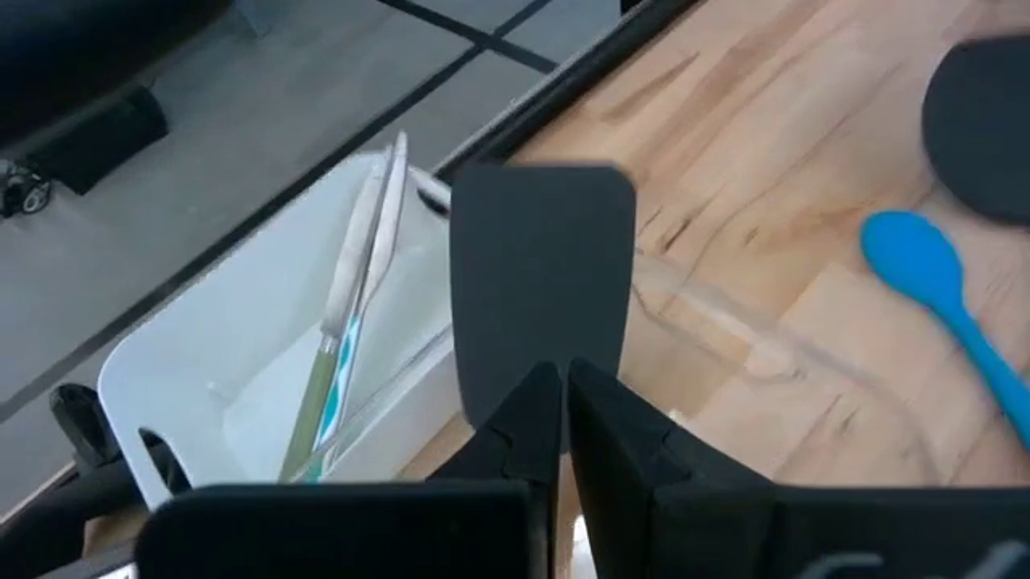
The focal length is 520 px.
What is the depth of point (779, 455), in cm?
24.9
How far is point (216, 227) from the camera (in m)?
1.902
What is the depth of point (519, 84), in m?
1.918
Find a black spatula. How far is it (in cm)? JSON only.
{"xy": [541, 217], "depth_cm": 20.8}
